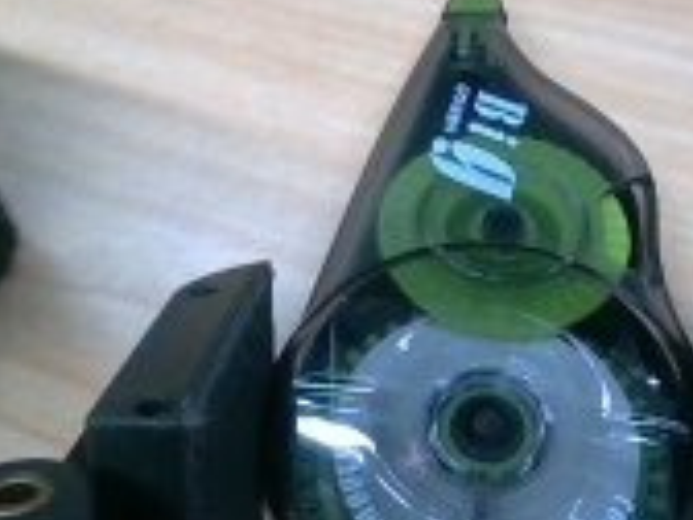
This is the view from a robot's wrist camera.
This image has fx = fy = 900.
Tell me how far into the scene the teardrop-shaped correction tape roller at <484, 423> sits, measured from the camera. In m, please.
0.081 meters
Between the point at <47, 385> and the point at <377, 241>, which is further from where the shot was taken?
the point at <47, 385>
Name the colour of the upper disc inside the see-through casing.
The upper disc is green.
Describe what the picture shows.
A correction tape dispenser with a see-through casing lies on a light wood-grain surface, with a black gripper part beside it at the lower left.
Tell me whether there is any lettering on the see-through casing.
Yes, there is lettering on the casing.
